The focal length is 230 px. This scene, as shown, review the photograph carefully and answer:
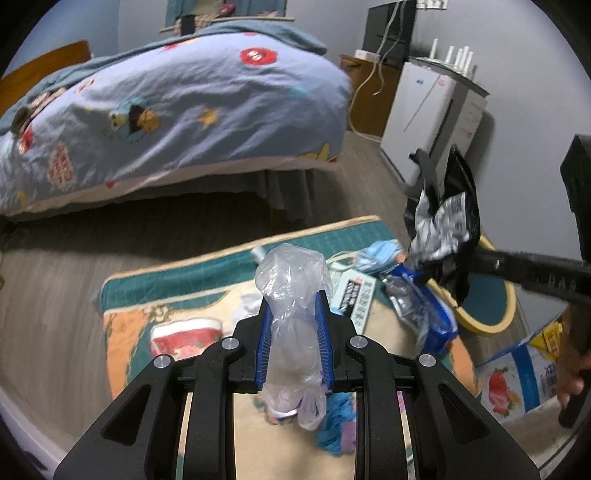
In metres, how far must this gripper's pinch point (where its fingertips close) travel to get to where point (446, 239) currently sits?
0.112

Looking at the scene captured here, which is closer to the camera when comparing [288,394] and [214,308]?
[288,394]

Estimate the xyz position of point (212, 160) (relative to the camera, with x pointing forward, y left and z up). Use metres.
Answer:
(0.414, 0.168, 0.169)

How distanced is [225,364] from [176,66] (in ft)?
1.809

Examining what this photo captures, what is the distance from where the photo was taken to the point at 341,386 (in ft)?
0.206

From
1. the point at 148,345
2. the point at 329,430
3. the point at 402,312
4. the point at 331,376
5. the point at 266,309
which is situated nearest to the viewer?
the point at 331,376

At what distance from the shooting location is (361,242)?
1.259 feet

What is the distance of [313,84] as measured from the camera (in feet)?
1.144

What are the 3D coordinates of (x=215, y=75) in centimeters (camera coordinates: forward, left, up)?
(34.1, 16.2, 33.7)

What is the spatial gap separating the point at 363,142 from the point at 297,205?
883 millimetres

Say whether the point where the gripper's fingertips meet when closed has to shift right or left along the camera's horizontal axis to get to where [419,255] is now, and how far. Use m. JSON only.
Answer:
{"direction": "right", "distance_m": 0.091}

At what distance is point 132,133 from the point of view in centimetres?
37.6

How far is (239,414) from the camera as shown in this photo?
202mm

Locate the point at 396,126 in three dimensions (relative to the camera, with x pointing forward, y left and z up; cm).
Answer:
(91.4, -48.4, 56.7)

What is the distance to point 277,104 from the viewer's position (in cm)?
35.8

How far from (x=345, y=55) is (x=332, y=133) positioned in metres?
1.335

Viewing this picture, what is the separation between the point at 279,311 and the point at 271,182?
17.57 inches

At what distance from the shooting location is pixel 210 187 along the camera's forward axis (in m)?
0.533

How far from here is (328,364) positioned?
0.229ft

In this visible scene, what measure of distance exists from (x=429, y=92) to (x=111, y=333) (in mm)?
1139

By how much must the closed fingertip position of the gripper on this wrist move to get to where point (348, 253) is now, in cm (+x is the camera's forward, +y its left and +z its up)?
(23.6, -8.6, 2.0)

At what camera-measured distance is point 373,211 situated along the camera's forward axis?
31.84 inches

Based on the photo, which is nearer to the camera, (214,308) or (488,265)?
(488,265)

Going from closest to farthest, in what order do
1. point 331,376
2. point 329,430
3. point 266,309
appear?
1. point 331,376
2. point 266,309
3. point 329,430

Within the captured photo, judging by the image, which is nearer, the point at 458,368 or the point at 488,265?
the point at 488,265

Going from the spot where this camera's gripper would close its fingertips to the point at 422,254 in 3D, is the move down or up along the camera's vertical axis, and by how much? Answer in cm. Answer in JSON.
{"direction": "up", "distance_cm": 2.7}

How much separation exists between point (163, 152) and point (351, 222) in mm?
421
